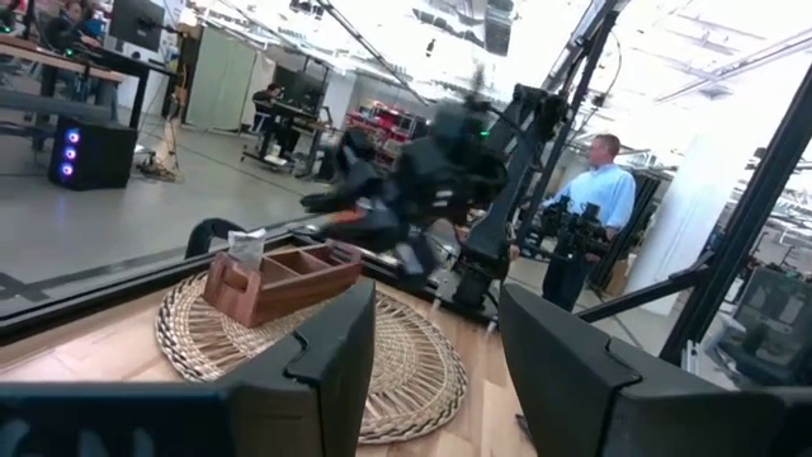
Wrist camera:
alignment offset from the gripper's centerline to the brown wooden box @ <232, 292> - left by 21.0 centimeters, down by 16.7 centimeters
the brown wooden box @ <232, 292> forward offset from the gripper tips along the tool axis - 31.5 centimeters
